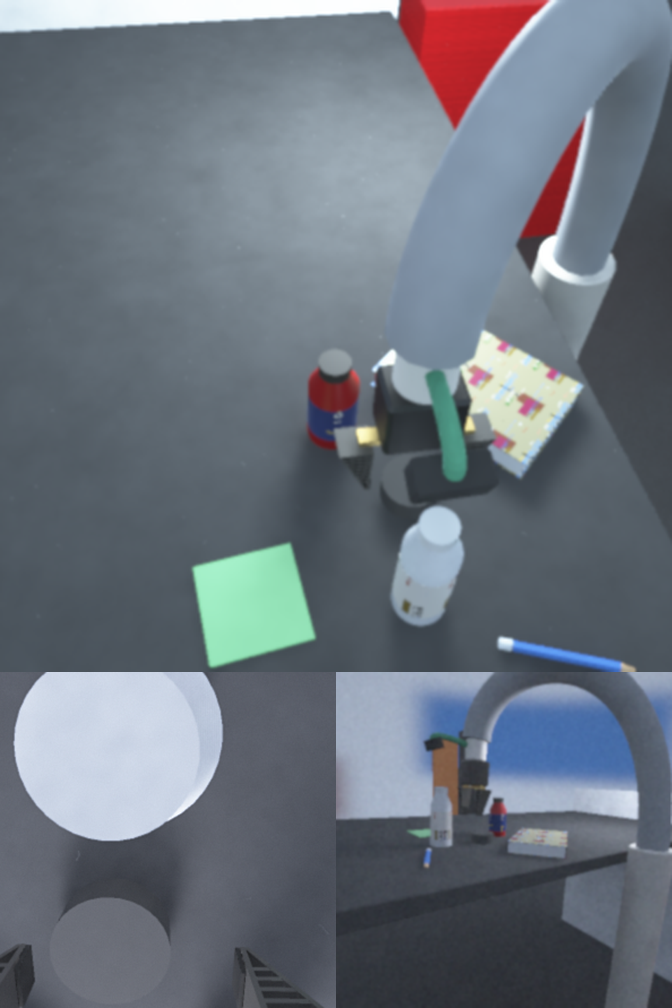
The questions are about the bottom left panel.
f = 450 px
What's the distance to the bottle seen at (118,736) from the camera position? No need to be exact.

The camera is 7 cm from the bottle seen at (118,736).

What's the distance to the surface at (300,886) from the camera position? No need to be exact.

The camera is 22 cm from the surface at (300,886).

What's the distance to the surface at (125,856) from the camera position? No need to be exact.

The camera is 22 cm from the surface at (125,856).

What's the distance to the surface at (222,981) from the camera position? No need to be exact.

The camera is 23 cm from the surface at (222,981).

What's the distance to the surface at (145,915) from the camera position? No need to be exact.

The camera is 20 cm from the surface at (145,915).

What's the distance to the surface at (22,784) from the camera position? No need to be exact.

The camera is 21 cm from the surface at (22,784).

